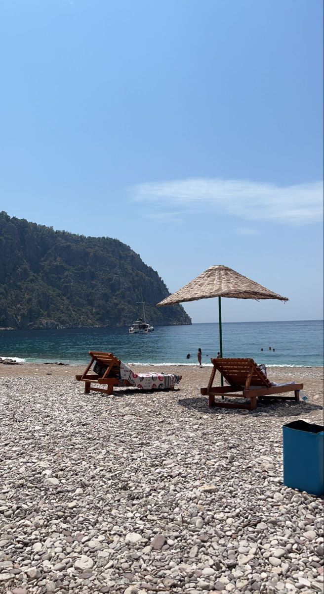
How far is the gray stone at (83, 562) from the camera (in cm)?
323.0
